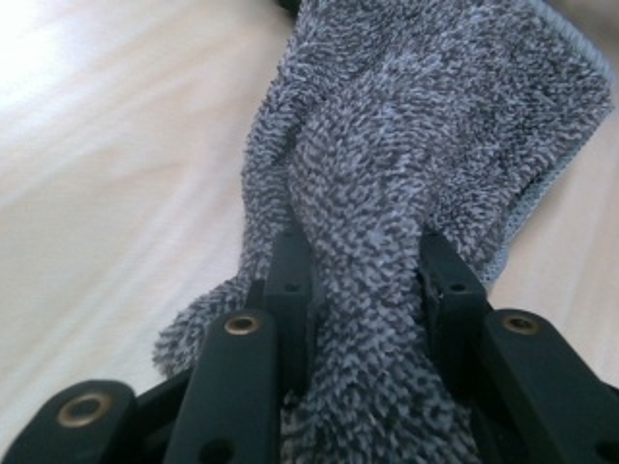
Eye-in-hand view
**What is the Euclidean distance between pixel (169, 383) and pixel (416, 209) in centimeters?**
5.8 cm

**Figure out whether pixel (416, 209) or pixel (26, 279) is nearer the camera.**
Pixel (416, 209)

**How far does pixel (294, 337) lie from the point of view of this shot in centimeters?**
7.6 cm

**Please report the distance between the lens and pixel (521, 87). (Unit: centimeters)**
11.1 cm

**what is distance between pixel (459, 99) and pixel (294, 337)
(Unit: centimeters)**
7.1 cm

